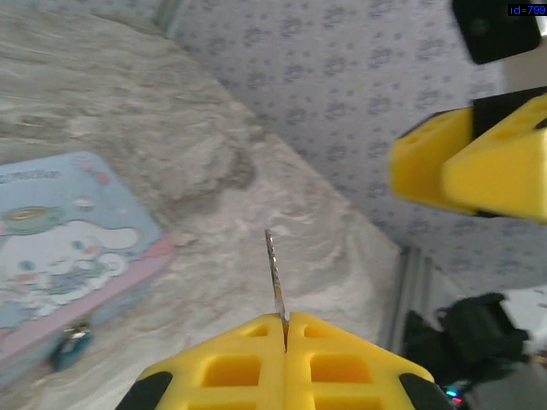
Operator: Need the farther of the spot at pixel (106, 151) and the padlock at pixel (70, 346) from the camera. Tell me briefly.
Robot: The spot at pixel (106, 151), I'd say.
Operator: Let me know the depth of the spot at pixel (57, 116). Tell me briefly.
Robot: Approximately 43.7 centimeters.
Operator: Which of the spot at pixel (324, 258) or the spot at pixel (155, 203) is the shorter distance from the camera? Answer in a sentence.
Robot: That would be the spot at pixel (155, 203).
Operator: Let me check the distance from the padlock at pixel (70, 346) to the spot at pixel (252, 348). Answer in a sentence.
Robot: They're about 23.9 centimeters apart.
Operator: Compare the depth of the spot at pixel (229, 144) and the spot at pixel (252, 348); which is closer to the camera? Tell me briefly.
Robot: The spot at pixel (252, 348), it seems.
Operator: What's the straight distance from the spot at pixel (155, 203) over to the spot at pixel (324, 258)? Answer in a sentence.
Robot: I'd say 26.3 centimeters.
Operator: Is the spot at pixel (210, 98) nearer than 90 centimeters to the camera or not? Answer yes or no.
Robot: yes
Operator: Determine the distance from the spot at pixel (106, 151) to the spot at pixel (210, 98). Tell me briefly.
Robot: Close to 29.4 centimeters.
